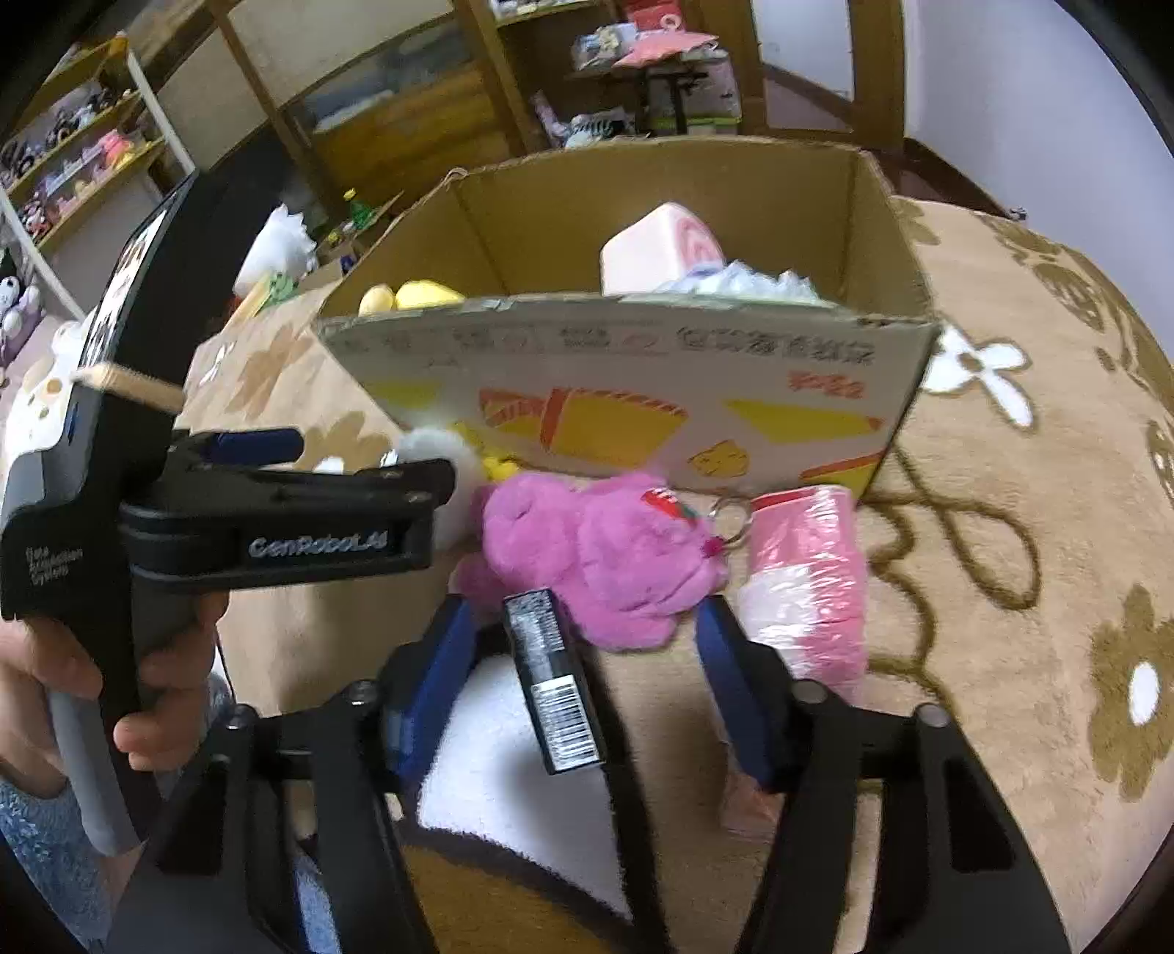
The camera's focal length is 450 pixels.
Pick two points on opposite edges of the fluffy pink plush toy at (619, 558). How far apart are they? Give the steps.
True size ≈ 9.6 cm
Edges: (484, 514), (715, 589)
Size in pixels = √((715 - 484)² + (589 - 514)²) = 243 px
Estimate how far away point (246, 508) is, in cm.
7.8
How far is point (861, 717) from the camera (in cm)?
6.8
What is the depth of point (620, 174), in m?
0.203
